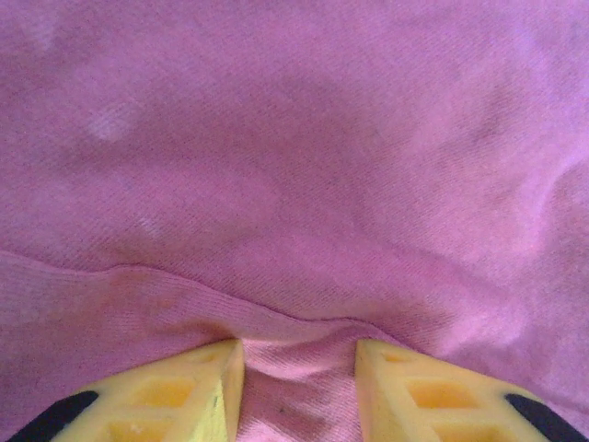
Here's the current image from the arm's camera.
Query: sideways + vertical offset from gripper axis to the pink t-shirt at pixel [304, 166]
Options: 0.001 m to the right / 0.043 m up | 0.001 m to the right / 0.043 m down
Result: 0.001 m to the right / 0.043 m up
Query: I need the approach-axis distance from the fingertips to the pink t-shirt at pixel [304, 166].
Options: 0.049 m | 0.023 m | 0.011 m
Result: 0.011 m
